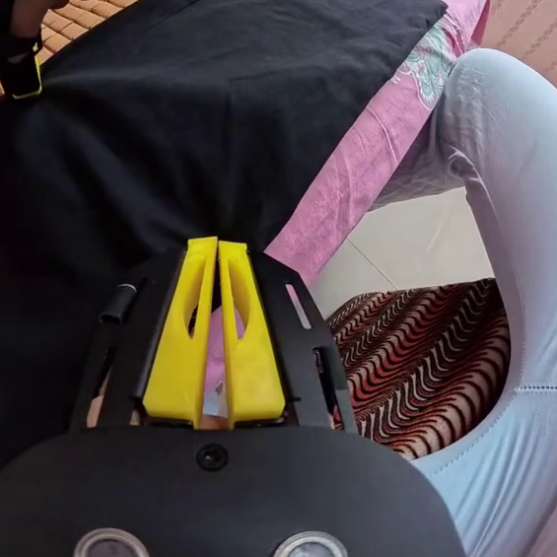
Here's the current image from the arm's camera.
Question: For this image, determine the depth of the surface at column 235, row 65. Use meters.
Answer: 0.193

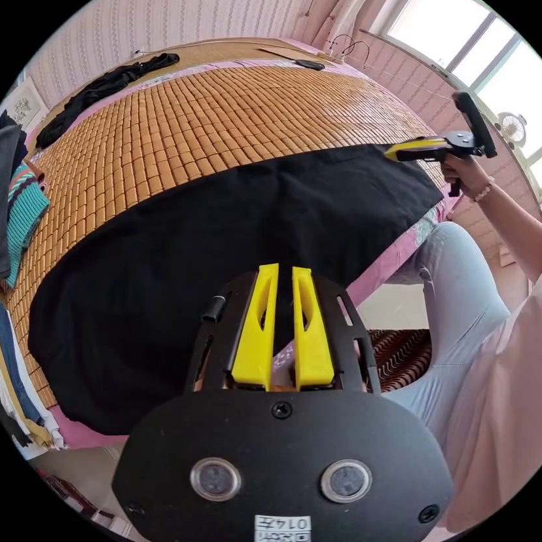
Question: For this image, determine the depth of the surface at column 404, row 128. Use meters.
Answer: 0.566

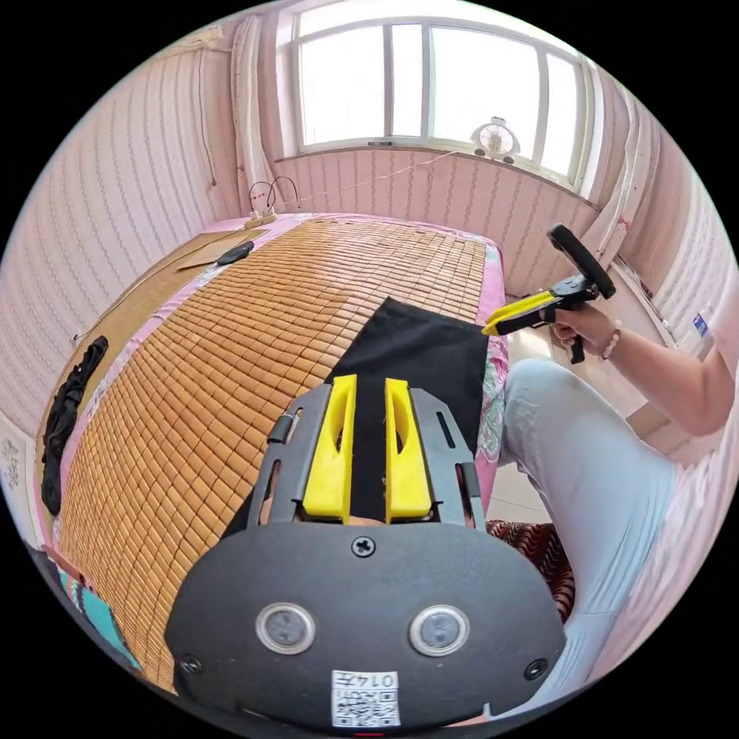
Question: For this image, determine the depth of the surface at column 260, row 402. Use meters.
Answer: 0.374

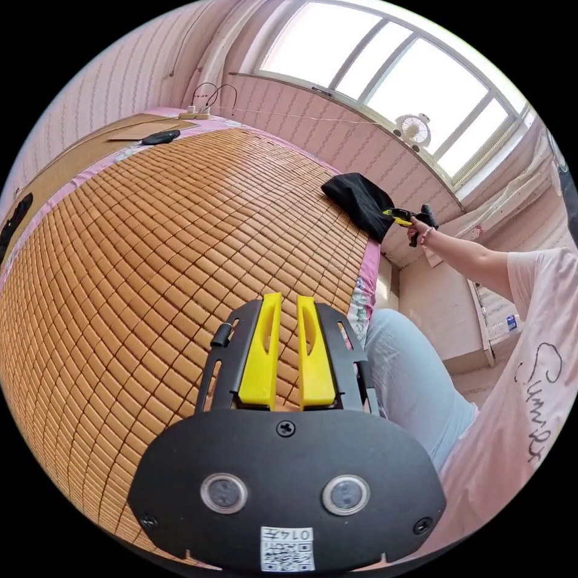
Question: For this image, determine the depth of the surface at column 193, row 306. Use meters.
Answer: 0.259

